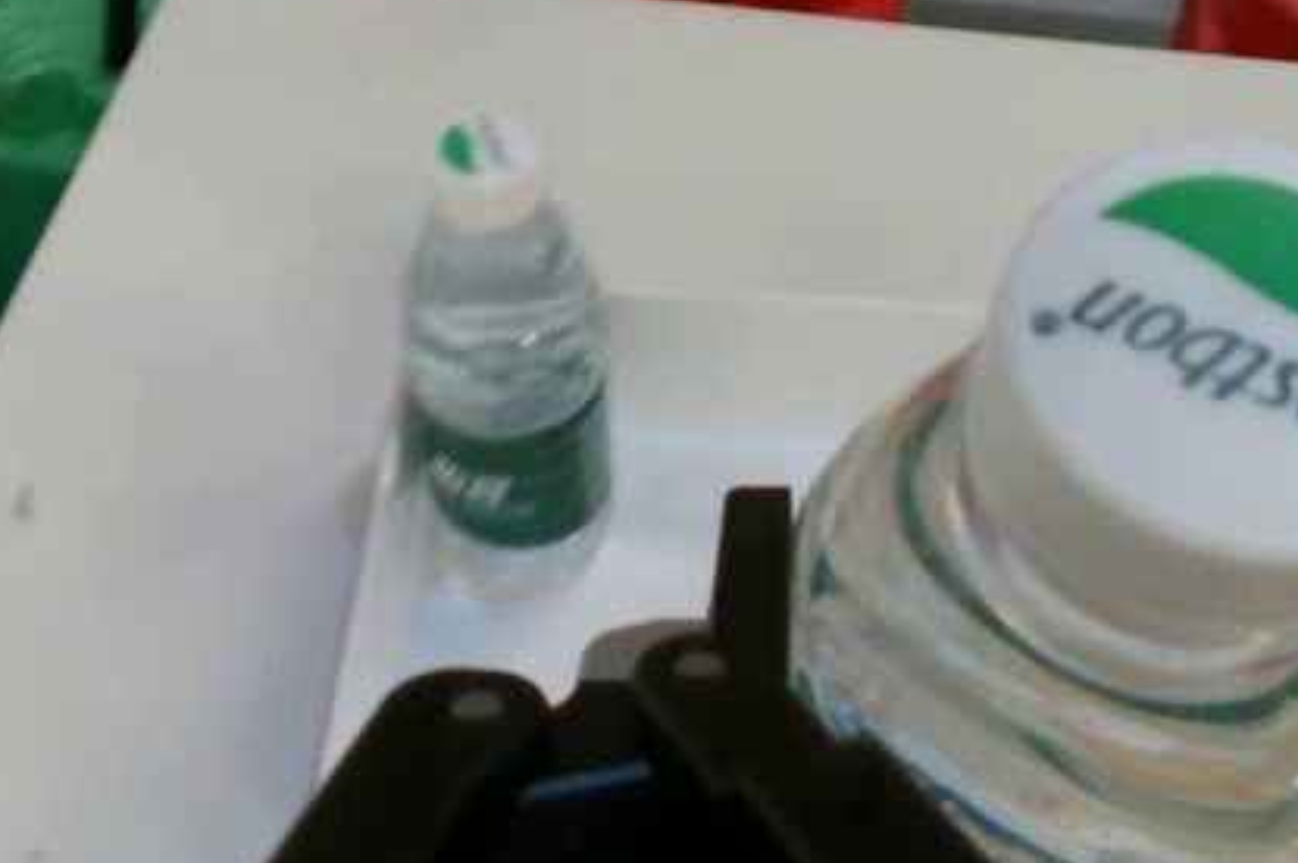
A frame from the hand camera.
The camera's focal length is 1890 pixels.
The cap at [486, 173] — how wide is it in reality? 2.8 cm, roughly.
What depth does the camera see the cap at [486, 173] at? Depth: 50.1 cm.
